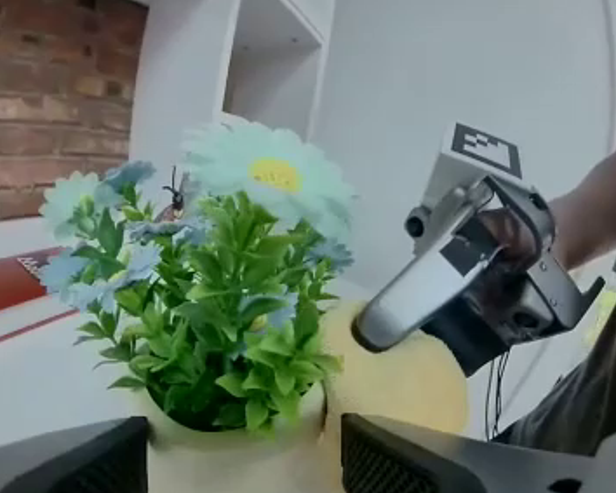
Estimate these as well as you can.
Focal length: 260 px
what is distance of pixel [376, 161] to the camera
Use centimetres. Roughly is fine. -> 83 centimeters
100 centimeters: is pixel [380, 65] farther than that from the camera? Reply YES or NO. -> NO
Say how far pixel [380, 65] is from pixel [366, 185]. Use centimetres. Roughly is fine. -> 39 centimeters
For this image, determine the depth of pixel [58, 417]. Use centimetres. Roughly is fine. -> 11 centimeters
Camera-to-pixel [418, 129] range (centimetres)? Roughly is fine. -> 77 centimeters
